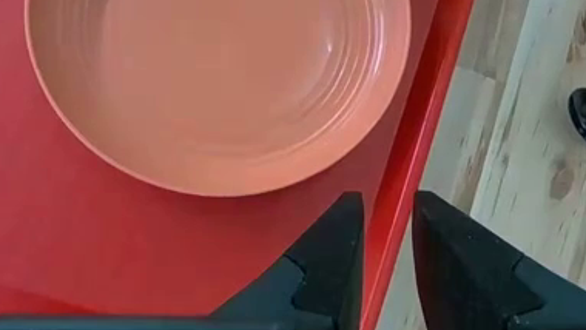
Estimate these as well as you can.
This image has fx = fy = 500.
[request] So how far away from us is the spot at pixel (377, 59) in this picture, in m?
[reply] 0.350 m
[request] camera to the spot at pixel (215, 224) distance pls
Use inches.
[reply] 13.9 in
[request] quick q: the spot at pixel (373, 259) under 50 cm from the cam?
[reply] Yes
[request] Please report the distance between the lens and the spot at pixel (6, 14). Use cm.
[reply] 35.9 cm
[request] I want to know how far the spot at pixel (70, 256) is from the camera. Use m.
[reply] 0.346 m
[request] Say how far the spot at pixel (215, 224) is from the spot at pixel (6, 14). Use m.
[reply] 0.204 m
